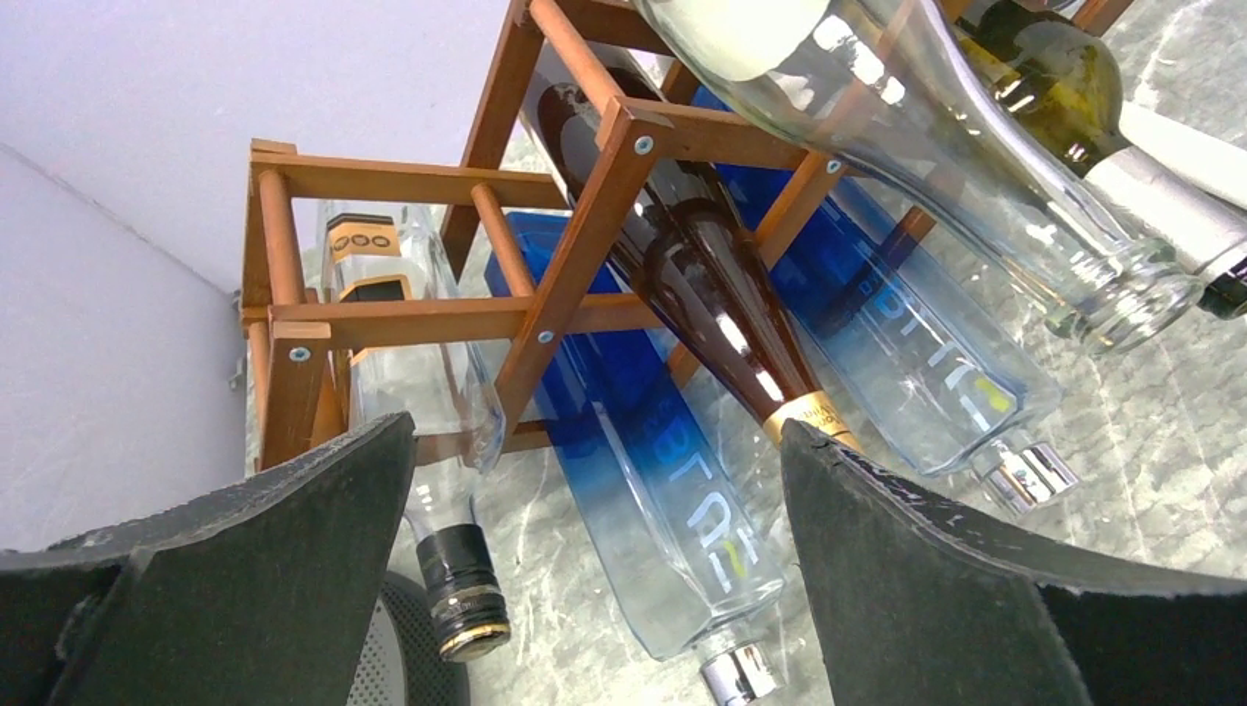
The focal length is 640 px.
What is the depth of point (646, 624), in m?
0.304
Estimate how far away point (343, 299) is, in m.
0.315
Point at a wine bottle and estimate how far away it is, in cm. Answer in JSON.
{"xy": [685, 258], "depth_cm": 28.9}
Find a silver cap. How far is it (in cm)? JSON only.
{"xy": [1033, 477], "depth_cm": 26.6}
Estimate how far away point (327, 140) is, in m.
0.568
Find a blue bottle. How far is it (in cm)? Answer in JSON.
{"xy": [694, 574], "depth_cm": 28.2}
